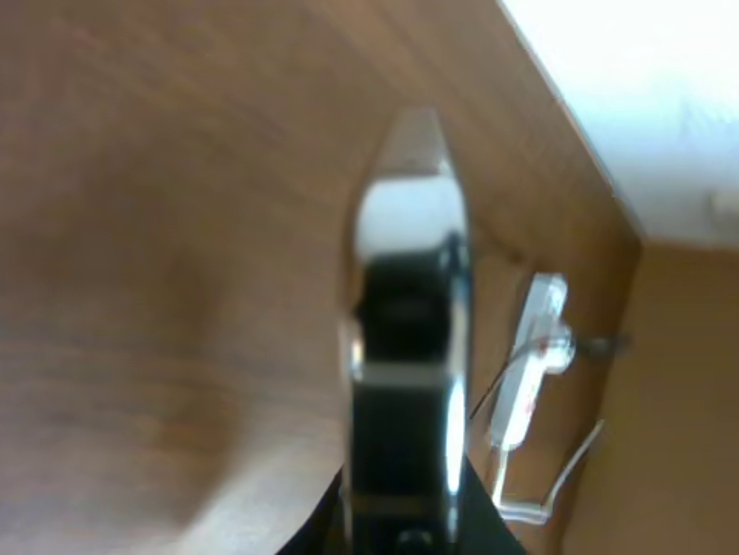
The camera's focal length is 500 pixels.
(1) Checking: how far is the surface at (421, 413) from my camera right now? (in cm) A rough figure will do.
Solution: Approximately 6 cm.
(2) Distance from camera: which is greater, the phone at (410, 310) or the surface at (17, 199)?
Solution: The surface at (17, 199) is further away.
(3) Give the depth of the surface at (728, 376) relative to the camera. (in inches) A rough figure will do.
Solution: Maybe 31 in.
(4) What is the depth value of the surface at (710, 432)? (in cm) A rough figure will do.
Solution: About 78 cm.
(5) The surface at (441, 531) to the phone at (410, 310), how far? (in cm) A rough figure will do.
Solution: The distance is about 3 cm.
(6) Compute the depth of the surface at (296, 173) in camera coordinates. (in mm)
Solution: The depth is 336 mm.
